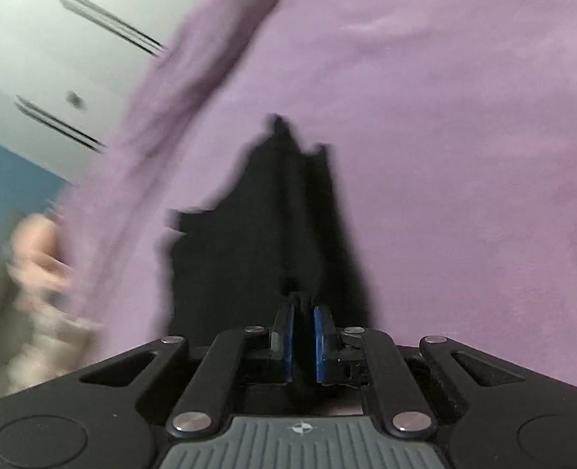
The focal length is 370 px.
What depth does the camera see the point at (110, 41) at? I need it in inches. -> 68 inches.
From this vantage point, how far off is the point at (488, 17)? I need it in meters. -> About 0.18 meters.
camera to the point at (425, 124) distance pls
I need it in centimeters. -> The camera is 19 centimeters from the point at (425, 124).
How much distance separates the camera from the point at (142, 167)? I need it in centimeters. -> Approximately 82 centimeters.
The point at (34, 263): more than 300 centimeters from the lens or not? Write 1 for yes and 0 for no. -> 0
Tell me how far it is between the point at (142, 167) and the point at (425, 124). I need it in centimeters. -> Close to 77 centimeters.
